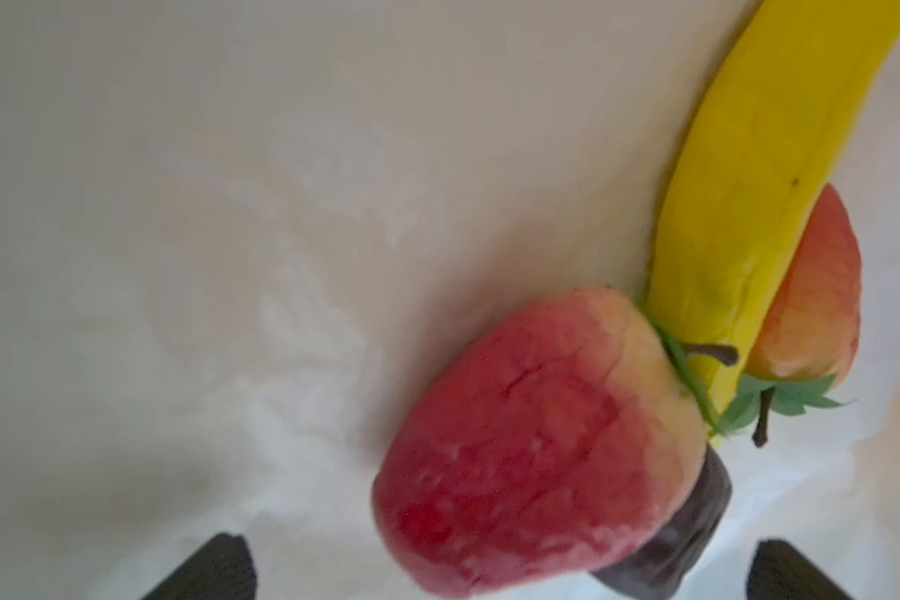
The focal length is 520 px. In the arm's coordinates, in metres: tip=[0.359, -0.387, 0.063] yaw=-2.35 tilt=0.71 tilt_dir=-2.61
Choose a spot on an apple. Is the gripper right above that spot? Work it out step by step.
Apple: at (536, 447)
Spot straight below the gripper: (504, 566)
Gap right in the picture ~ 0.012 m
Gap up in the picture ~ 0.016 m
Picture right, in the arm's axes = (cos(yaw), sin(yaw)) = (cos(-2.35), sin(-2.35)) = (-0.703, -0.711)
Picture up, in the arm's axes = (-sin(yaw), cos(yaw)) = (0.711, -0.703)
Move = gap right * picture right + gap up * picture up = 0.012 * (-0.703, -0.711) + 0.016 * (0.711, -0.703) = (0.003, -0.020) m
New position = tip + move = (0.359, -0.387) + (0.003, -0.020) = (0.362, -0.407) m
Length of the move = sqrt(0.003**2 + (-0.020)**2) = 0.02022 m
Lined up (within 0.02 m)? 0.02022 >= 0.02, so no
